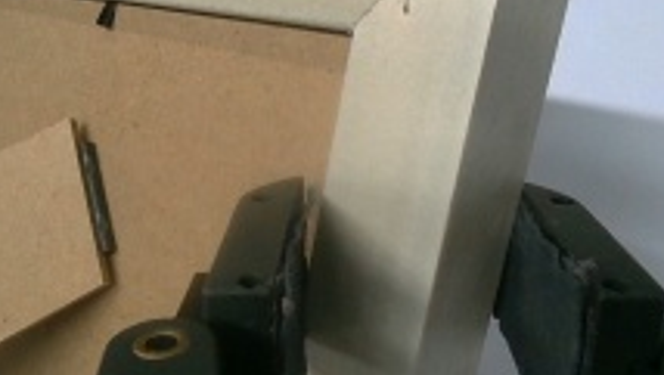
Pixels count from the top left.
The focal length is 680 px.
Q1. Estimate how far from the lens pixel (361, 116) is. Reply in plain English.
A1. It's roughly 4 inches from the lens.

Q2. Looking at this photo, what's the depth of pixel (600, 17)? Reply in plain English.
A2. It's about 9 inches away.

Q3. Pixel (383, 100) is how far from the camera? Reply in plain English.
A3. Maybe 4 inches.

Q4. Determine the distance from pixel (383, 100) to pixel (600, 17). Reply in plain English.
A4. About 7 inches, straight-line.

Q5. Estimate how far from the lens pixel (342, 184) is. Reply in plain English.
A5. I'd say 4 inches.

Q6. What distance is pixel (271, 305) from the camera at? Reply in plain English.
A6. Depth: 3 inches.

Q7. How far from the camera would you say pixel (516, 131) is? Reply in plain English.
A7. The depth is 3 inches.

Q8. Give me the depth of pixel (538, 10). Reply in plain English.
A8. Roughly 3 inches.

